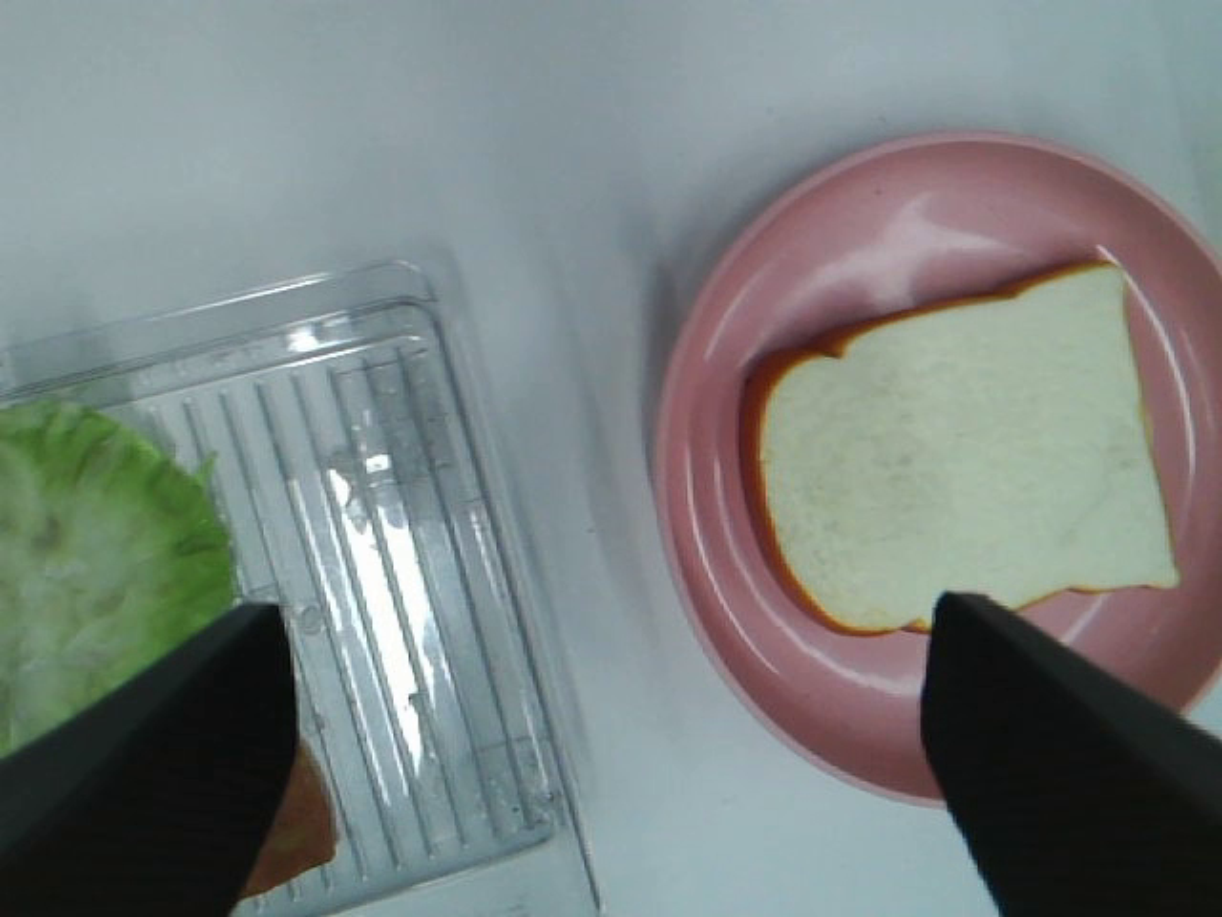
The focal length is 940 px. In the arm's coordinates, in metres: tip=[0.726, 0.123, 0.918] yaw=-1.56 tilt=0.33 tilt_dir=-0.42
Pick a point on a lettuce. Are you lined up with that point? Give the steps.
Lettuce: pixel (117, 562)
Spot straight below the gripper: (512, 478)
Error right in the picture ≈ -0.113 m
Error up in the picture ≈ -0.022 m
Picture right, in the arm's axes = (cos(yaw), sin(yaw)) = (cos(-1.56), sin(-1.56)) = (0.011, -1.000)
Picture up, in the arm's axes = (-sin(yaw), cos(yaw)) = (1.000, 0.011)
Move = error right × picture right + error up × picture up = -0.113 × (0.011, -1.000) + (-0.022) × (1.000, 0.011) = (-0.023, 0.113) m
Goal = tip + move = (0.726, 0.123) + (-0.023, 0.113) = (0.703, 0.236) m
Distance to move = √((-0.023)² + 0.113²) = 0.115 m
Lined up (within 0.02 m)? 0.115 ≥ 0.02, so no
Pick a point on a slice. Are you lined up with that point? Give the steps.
Slice: pixel (940, 447)
Spot straight below the gripper: (512, 478)
Error right in the picture ≈ 0.132 m
Error up in the picture ≈ 0.014 m
Picture right, in the arm's axes = (cos(yaw), sin(yaw)) = (cos(-1.56), sin(-1.56)) = (0.011, -1.000)
Picture up, in the arm's axes = (-sin(yaw), cos(yaw)) = (1.000, 0.011)
Move = error right × picture right + error up × picture up = 0.132 × (0.011, -1.000) + 0.014 × (1.000, 0.011) = (0.015, -0.132) m
Goal = tip + move = (0.726, 0.123) + (0.015, -0.132) = (0.741, -0.009) m
Distance to move = √(0.015² + (-0.132)²) = 0.133 m
Lined up (within 0.02 m)? 0.133 ≥ 0.02, so no
